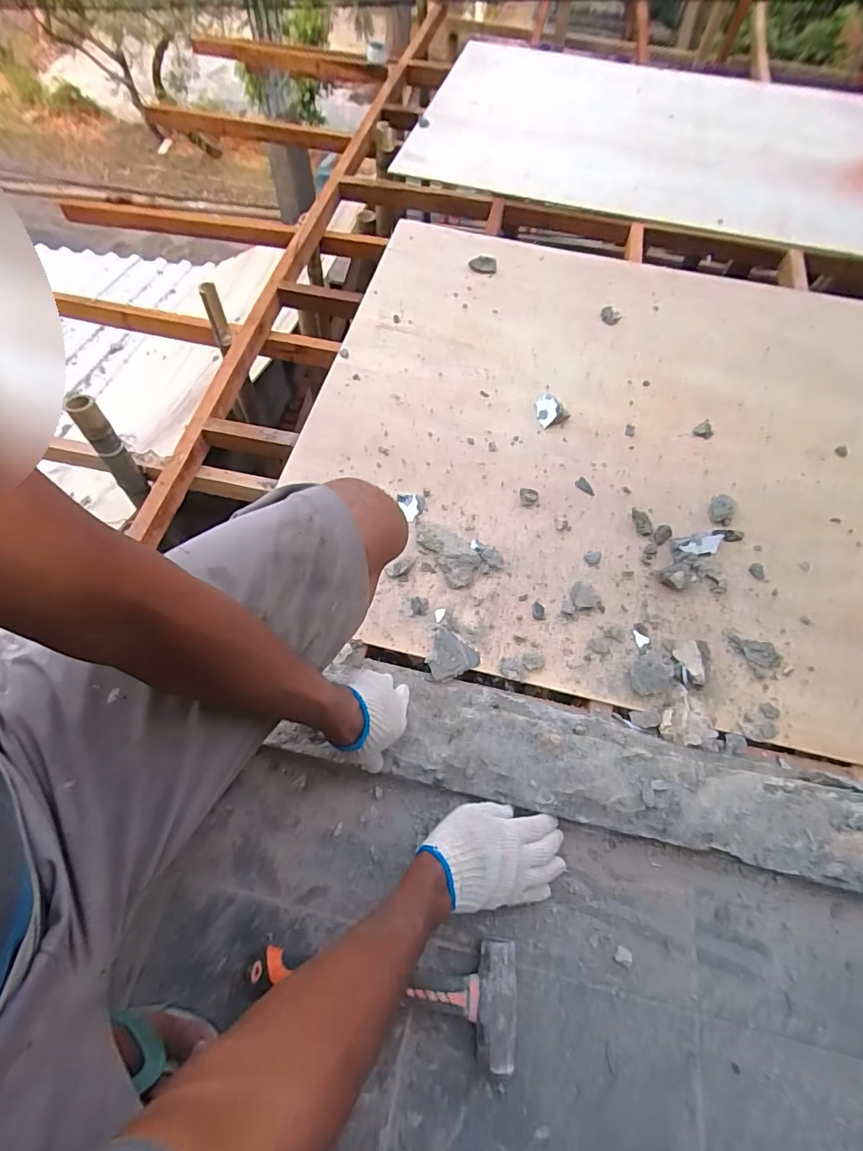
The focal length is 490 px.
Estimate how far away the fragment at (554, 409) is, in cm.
105.5
